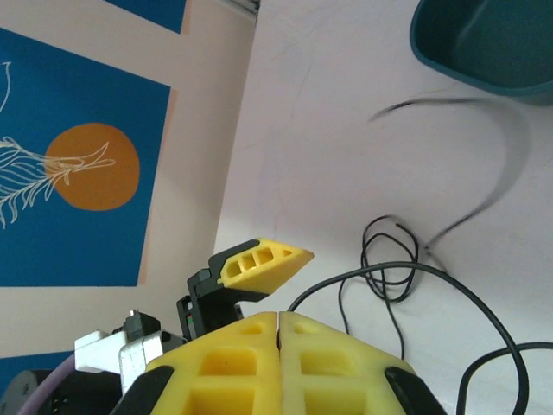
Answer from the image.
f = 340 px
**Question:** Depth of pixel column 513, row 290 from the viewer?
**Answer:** 0.283 m.

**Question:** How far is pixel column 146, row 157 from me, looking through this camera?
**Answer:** 0.671 m.

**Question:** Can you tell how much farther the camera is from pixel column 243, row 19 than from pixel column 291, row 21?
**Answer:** 0.161 m.

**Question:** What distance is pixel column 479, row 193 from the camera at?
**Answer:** 0.315 m.

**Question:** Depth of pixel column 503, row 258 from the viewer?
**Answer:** 0.292 m.

